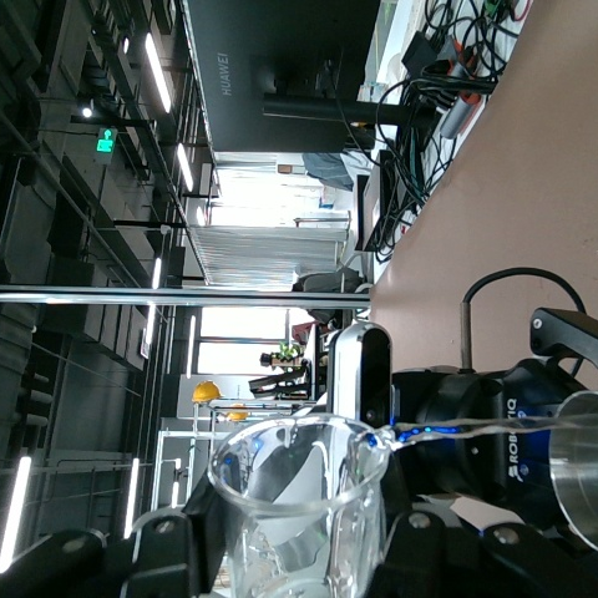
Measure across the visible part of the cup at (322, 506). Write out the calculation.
Real size ≈ 4.2 cm
Edges: (227, 506), (383, 506)
Apparent size = 383 − 227 = 156 px
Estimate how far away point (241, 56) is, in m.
0.869
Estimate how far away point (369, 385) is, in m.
0.295
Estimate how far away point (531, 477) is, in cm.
23.8
